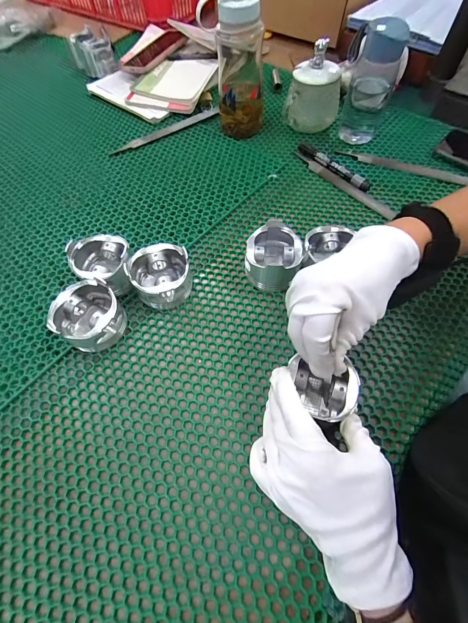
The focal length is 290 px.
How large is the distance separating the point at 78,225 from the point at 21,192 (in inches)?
5.49

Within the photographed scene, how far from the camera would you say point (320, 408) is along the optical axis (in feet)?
0.986

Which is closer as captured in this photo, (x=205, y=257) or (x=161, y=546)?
(x=161, y=546)

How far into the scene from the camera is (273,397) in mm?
282

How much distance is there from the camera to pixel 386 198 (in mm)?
466

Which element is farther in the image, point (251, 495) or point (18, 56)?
point (18, 56)

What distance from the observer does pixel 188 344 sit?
1.172ft

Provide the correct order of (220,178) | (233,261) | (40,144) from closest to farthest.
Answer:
(233,261) < (220,178) < (40,144)

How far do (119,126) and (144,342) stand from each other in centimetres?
46.8

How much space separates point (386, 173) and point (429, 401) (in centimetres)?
36.6

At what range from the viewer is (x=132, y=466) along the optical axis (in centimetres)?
29.5

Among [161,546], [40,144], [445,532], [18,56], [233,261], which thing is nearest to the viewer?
[445,532]

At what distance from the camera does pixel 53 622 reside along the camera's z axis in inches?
9.50

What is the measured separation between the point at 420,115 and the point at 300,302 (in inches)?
21.46

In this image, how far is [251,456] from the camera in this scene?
0.937 feet

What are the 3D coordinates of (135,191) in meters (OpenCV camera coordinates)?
(-0.162, -0.196, 0.483)

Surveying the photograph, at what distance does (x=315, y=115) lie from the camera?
0.512 m

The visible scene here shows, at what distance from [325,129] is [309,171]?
11.4cm

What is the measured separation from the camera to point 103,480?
0.290 meters

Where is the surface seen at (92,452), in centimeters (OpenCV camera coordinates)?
(-14.5, 14.5, 30.3)

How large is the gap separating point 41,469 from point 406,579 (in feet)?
1.072

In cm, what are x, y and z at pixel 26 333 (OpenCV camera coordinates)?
(-25.5, 2.8, 36.3)

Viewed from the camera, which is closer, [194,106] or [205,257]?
[205,257]
